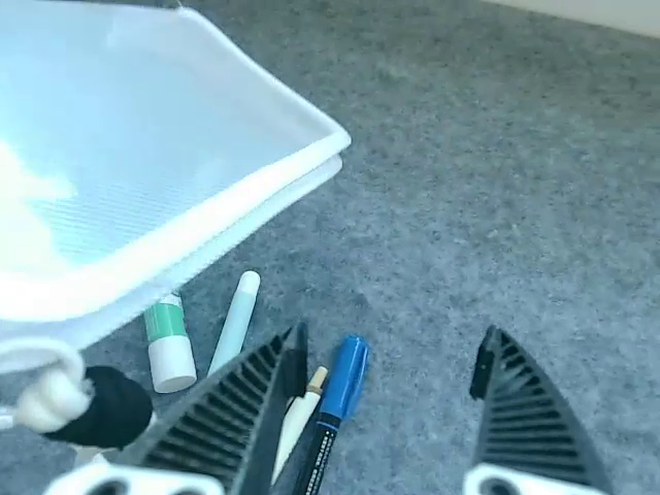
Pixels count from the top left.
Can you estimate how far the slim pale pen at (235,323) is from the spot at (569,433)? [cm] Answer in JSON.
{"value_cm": 18.3}
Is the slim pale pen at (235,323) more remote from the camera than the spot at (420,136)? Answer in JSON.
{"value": false}
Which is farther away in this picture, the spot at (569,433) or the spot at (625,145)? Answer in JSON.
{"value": "spot at (625,145)"}
